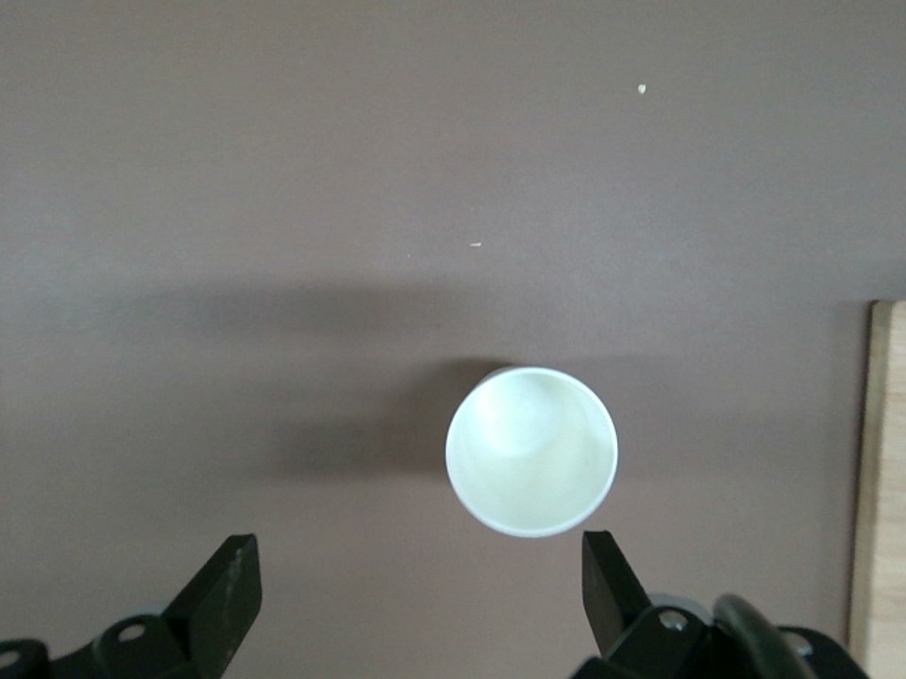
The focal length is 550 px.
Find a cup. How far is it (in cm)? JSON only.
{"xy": [531, 449], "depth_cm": 31.6}
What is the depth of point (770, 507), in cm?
32.4
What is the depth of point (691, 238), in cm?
31.1
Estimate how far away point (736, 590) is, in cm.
32.9
